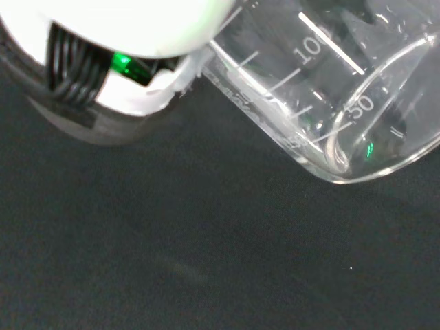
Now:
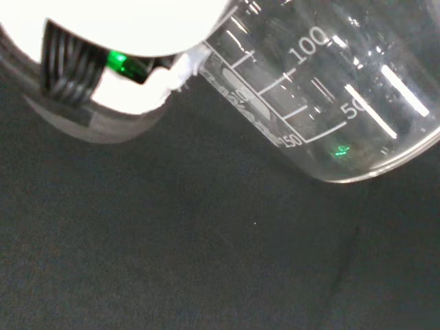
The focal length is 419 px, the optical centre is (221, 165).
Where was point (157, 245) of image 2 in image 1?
[231, 303]
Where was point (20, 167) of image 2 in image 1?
[80, 226]
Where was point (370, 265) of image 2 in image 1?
out of view
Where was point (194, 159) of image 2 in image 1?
[260, 198]
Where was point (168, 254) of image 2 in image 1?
[245, 313]
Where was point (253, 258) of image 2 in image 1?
[358, 314]
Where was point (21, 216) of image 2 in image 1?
[83, 277]
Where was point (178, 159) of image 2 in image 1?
[242, 200]
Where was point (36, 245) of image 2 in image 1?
[100, 308]
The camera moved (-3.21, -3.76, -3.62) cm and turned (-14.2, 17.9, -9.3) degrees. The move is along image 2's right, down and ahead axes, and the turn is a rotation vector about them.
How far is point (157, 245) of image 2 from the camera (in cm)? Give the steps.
Same point in image 1: (231, 303)
Lens distortion: small
Without the rotation = (231, 303) rotated by (14.2, -17.9, 9.3) degrees = (85, 187)
Shift in x = 85 - 157 = -72 px
Pixels from centre = 85 - 221 = -136 px
Depth = (focal length · move right - pixels from centre · move ahead) / shift = (419 · (-3.21) - (-136) · (-3.62)) / (-72) = (-1344.99 - 492.32) / (-72) = -1837.31 / (-72) = 25.5 cm
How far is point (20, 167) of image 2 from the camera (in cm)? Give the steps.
Same point in image 1: (80, 226)
Lens distortion: small
Without the rotation = (80, 226) rotated by (14.2, -17.9, 9.3) degrees = (-90, 83)
Shift in x = -90 - 20 = -110 px
Pixels from centre = -90 - 221 = -311 px
Depth = (focal length · move right - pixels from centre · move ahead) / shift = (419 · (-3.21) - (-311) · (-3.62)) / (-110) = (-1344.99 - 1125.82) / (-110) = -2470.81 / (-110) = 22.5 cm
